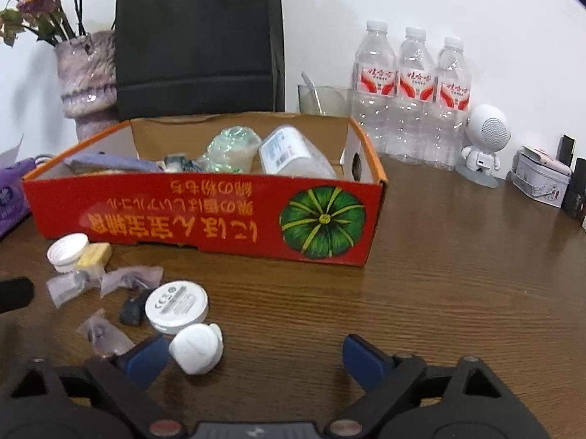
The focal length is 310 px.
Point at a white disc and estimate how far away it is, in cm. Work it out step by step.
Pixel: (177, 304)
Edge pixels: (147, 319), (206, 292)
Apparent span = sqrt((206 - 147)^2 + (319 - 292)^2) = 65 px
True span ≈ 4.2 cm
Distance = focal length * true span / apparent span = 310 * 4.2 / 65 = 20.0 cm
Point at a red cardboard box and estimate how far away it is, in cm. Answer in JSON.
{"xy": [206, 223], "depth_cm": 22.5}
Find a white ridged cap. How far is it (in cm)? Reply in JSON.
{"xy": [68, 248], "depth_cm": 23.1}
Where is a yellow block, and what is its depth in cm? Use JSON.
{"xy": [93, 254], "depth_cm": 22.8}
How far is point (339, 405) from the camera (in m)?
0.141
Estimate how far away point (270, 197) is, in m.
0.200
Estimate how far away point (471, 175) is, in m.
0.398
